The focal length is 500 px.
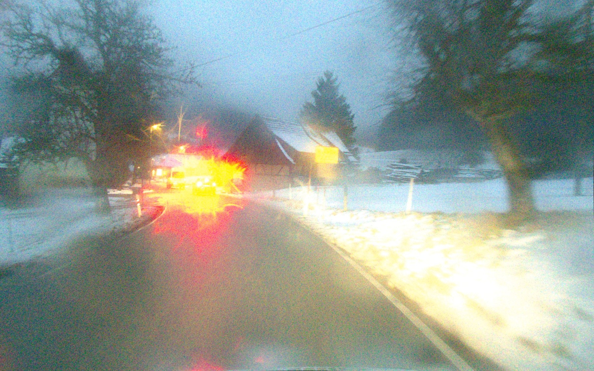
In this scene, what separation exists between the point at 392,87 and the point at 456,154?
164ft

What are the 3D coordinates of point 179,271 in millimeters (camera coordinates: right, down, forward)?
(-2069, 1440, 8433)

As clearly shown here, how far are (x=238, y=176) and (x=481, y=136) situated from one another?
4179cm

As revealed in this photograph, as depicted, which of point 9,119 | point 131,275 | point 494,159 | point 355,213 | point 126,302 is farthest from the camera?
point 9,119

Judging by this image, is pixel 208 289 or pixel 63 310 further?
pixel 208 289

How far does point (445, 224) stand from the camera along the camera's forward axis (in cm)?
1152

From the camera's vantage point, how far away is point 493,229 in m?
8.92

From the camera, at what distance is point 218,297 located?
6789 mm

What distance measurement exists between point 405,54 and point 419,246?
347 centimetres

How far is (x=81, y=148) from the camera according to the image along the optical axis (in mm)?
21520

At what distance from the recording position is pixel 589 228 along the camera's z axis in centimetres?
720

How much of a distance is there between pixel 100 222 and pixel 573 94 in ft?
63.9

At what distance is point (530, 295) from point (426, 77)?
5.83 meters

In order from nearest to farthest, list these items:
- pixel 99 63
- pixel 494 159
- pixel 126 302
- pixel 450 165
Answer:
1. pixel 126 302
2. pixel 494 159
3. pixel 99 63
4. pixel 450 165

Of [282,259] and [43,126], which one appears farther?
[43,126]

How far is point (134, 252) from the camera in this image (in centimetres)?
1111

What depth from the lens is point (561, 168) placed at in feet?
201

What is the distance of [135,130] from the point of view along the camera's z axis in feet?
93.3

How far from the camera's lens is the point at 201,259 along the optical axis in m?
9.95

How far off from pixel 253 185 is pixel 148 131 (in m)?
27.5

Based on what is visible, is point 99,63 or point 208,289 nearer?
point 208,289

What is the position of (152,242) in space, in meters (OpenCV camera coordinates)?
(-3.91, 1.49, 13.09)

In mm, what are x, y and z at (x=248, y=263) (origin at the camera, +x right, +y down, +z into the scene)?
(-1018, 1471, 9527)
